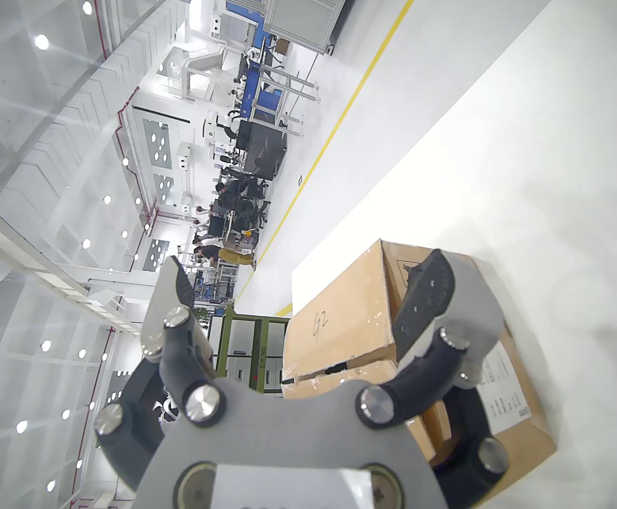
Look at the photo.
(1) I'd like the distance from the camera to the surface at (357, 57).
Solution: approx. 213.0 centimeters
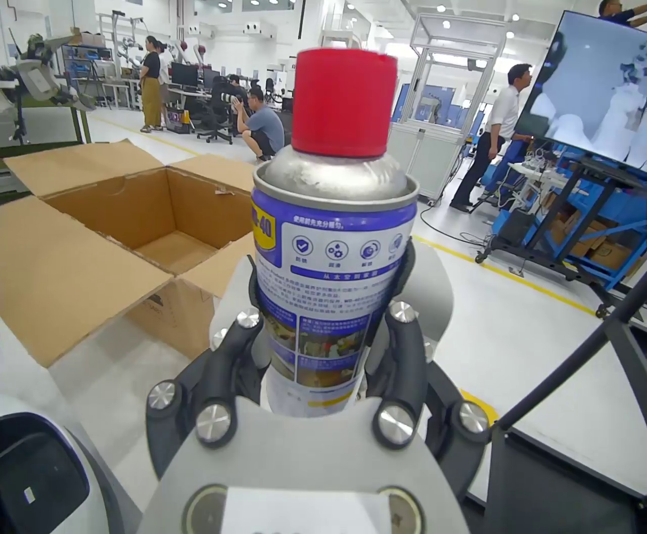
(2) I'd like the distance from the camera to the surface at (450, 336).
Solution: approx. 130.4 centimeters
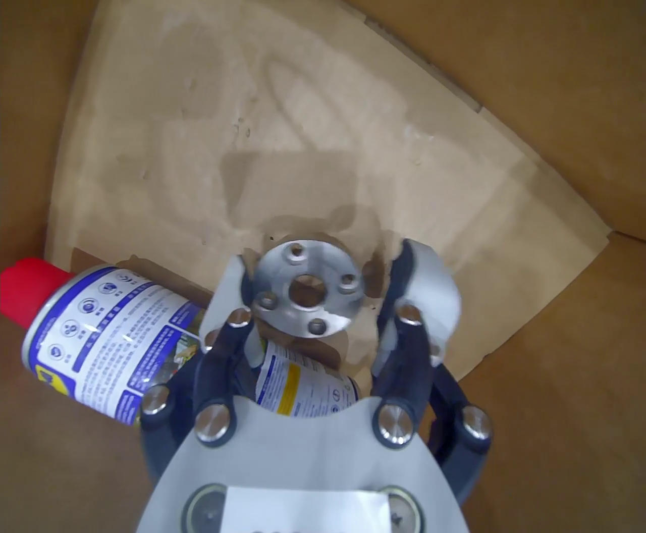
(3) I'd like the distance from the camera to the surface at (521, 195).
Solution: approx. 11.8 centimeters
